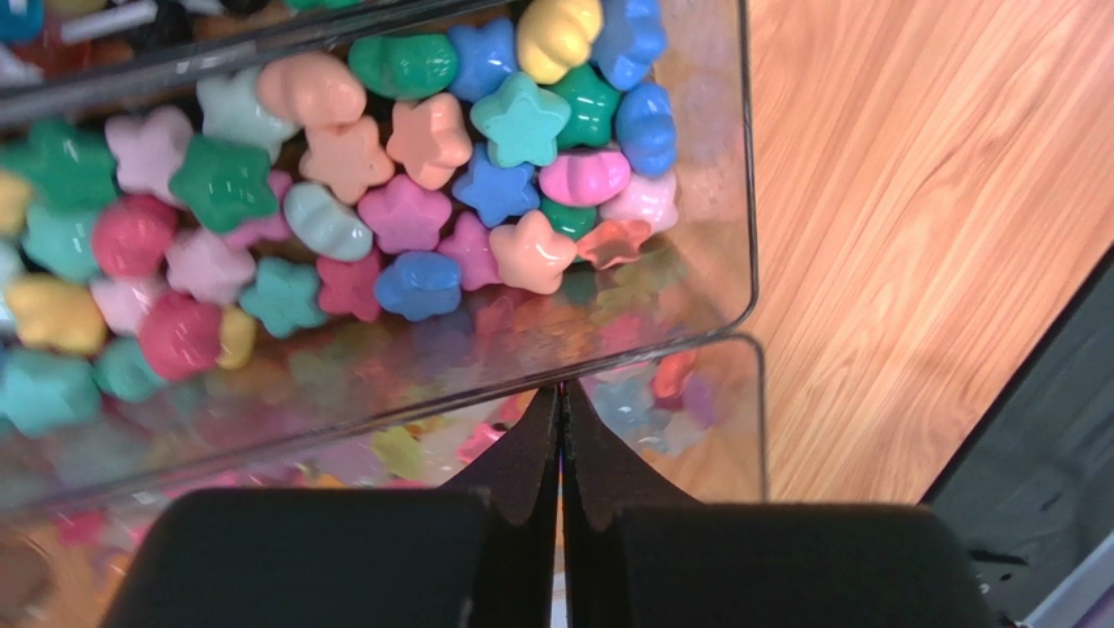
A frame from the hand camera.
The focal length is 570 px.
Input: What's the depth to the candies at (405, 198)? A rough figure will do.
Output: 15 centimeters
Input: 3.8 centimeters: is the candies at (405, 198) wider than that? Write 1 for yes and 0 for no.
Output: 0
